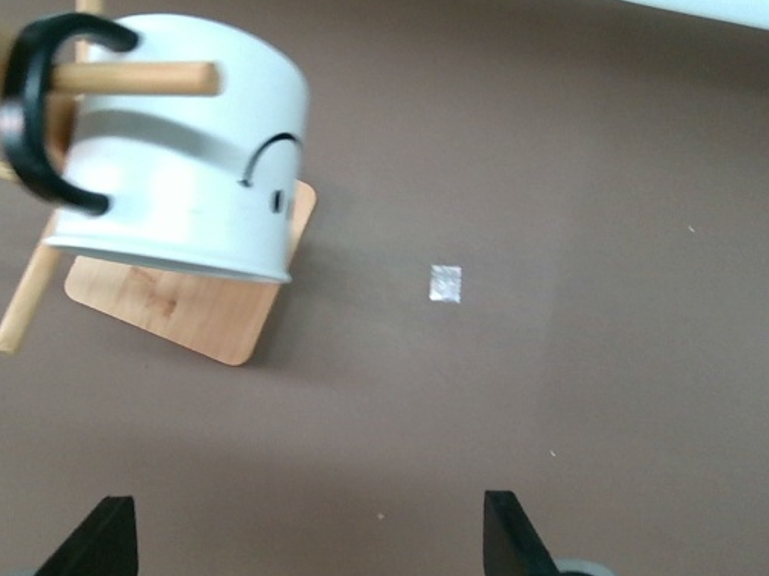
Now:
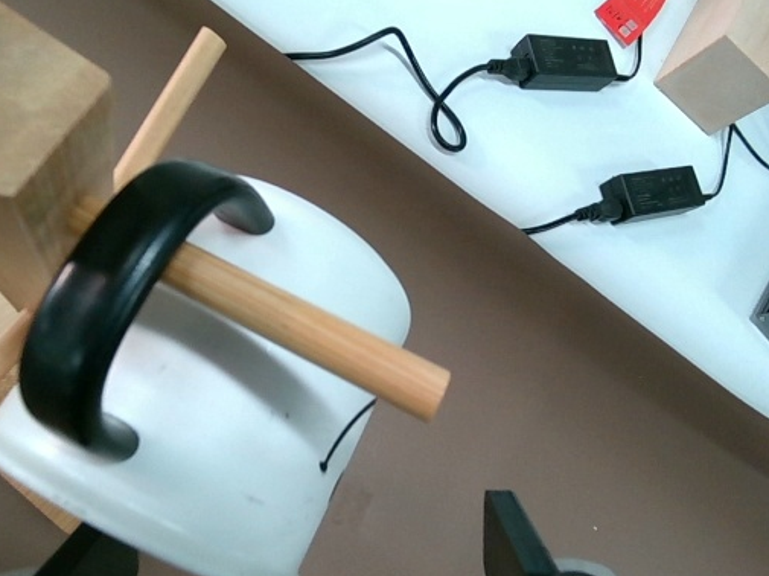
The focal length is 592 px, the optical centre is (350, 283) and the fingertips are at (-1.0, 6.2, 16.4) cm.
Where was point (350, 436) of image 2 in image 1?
[267, 162]
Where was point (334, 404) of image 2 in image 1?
[231, 139]
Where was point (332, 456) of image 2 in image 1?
[253, 176]
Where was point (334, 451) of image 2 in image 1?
[252, 173]
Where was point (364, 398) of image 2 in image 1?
[261, 132]
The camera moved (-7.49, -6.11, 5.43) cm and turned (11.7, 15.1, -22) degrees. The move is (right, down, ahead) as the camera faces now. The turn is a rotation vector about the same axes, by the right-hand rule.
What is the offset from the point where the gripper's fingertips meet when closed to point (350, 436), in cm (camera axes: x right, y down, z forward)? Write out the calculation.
Same point in image 1: (267, 162)
Lens distortion: small
Corrected for the turn = (267, 162) rotated by (-11.7, -15.1, 22) degrees = (138, 225)
Parallax in x = 138 − 350 = -212 px
Pixels from centre = 138 − 350 = -212 px
Depth = (focal length × move right − pixels from centre × move ahead) / parallax = (592 × (-7.49) − (-212) × 5.43) / (-212) = (-4434.08 − (-1151.16)) / (-212) = -3282.92 / (-212) = 15.5 cm
Right of the camera = (x − centre x) × depth / focal length = (350 − 350) × 15.5 / 592 = 0.0 cm
Down from the camera = (y − centre y) × depth / focal length = (436 − 283) × 15.5 / 592 = 4.0 cm
From the fingertips = (right, down, depth) − fingertips = (0.0, 4.0, 15.5) − (-1.0, 6.2, 16.4) = (1.0, -2.2, -0.9) cm
Between the fingers? no
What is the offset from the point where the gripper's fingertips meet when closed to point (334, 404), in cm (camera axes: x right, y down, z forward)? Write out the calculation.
Same point in image 1: (231, 139)
Lens distortion: small
Corrected for the turn = (231, 139) rotated by (-11.7, -15.1, 22) degrees = (112, 188)
Parallax in x = 112 − 334 = -222 px
Pixels from centre = 112 − 350 = -238 px
Depth = (focal length × move right − pixels from centre × move ahead) / parallax = (592 × (-7.49) − (-238) × 5.43) / (-222) = (-4434.08 − (-1292.34)) / (-222) = -3141.74 / (-222) = 14.2 cm
Right of the camera = (x − centre x) × depth / focal length = (334 − 350) × 14.2 / 592 = -0.4 cm
Down from the camera = (y − centre y) × depth / focal length = (404 − 283) × 14.2 / 592 = 2.9 cm
From the fingertips = (right, down, depth) − fingertips = (-0.4, 2.9, 14.2) − (-1.0, 6.2, 16.4) = (0.6, -3.3, -2.2) cm
Between the fingers? no
